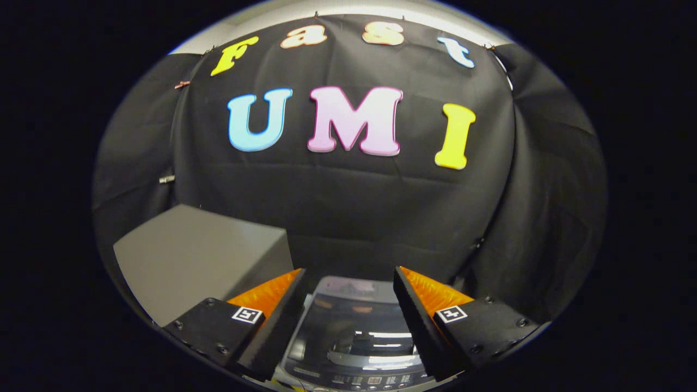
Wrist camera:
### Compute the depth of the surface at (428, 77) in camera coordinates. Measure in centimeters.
approximately 39.1 cm

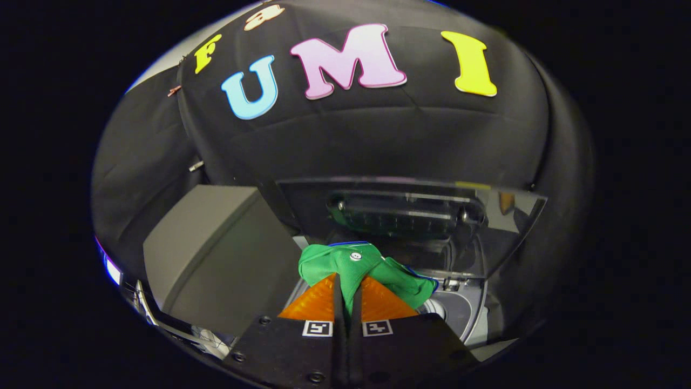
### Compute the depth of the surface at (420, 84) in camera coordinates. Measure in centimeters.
approximately 45.3 cm

